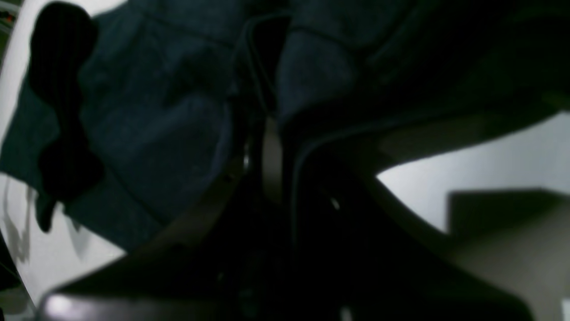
the spot at (437, 192) depth estimate (inches):
3
the spot at (469, 186) depth value (inches):
3
depth at the spot at (538, 220) (inches):
3
the spot at (494, 219) depth (inches):
3
